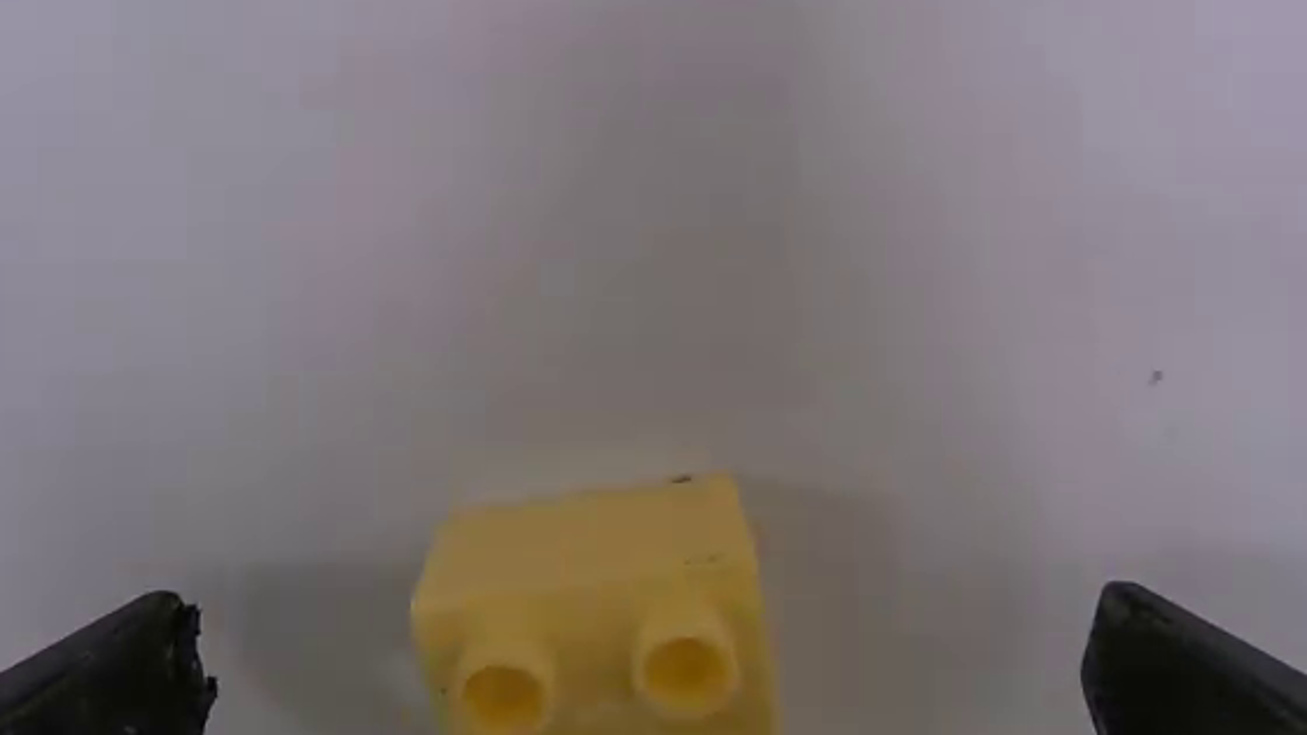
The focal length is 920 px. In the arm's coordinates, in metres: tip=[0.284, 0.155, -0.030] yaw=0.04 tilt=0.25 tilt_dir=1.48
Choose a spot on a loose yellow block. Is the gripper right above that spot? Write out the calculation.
Loose yellow block: pixel (586, 554)
Spot straight below the gripper: (644, 642)
Offset right in the picture ≈ -0.005 m
Offset up in the picture ≈ 0.014 m
Picture right, in the arm's axes = (cos(yaw), sin(yaw)) = (cos(0.04), sin(0.04)) = (0.999, 0.040)
Picture up, in the arm's axes = (-sin(yaw), cos(yaw)) = (-0.040, 0.999)
Move = offset right × picture right + offset up × picture up = -0.005 × (0.999, 0.040) + 0.014 × (-0.040, 0.999) = (-0.006, 0.014) m
Goal = tip + move = (0.284, 0.155) + (-0.006, 0.014) = (0.278, 0.169) m
Length of the move = √((-0.006)² + 0.014²) = 0.015 m
Lined up (within 0.02 m)? 0.015 < 0.02, so yes
